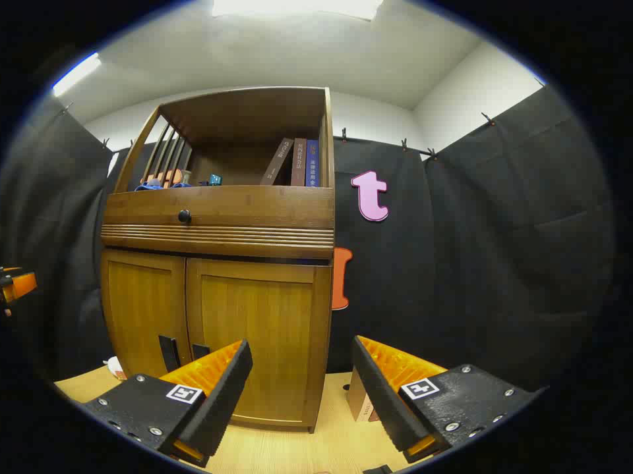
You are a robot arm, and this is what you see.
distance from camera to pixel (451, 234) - 100 cm
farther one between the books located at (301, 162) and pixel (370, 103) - Pixel (370, 103)
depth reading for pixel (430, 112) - 174 cm
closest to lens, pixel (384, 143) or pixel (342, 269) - Pixel (342, 269)
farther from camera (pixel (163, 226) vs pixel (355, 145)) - Pixel (355, 145)
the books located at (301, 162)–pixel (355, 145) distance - 68 cm
